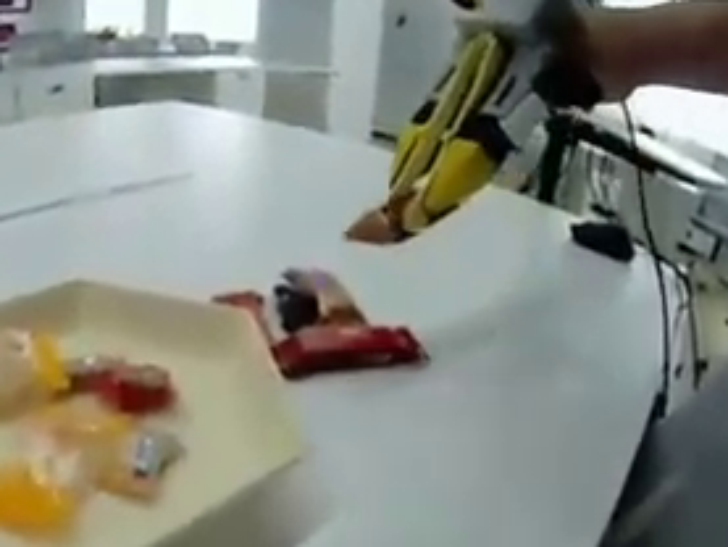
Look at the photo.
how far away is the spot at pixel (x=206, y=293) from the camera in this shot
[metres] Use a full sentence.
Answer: The spot at pixel (x=206, y=293) appears at a camera distance of 0.396 m.
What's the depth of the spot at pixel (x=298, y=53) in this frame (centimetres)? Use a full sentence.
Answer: The spot at pixel (x=298, y=53) has a depth from the camera of 429.3 cm.
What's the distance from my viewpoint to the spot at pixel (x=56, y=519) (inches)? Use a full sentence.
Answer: The range from the camera to the spot at pixel (x=56, y=519) is 6.9 in.
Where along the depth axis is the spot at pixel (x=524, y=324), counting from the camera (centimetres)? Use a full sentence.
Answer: Measured from the camera, the spot at pixel (x=524, y=324) is 44.9 cm away.
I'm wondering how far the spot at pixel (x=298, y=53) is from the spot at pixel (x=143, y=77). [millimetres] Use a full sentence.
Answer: distance from the spot at pixel (x=143, y=77) to the spot at pixel (x=298, y=53) is roughly 1701 mm
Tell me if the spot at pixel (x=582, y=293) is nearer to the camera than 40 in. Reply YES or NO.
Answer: YES
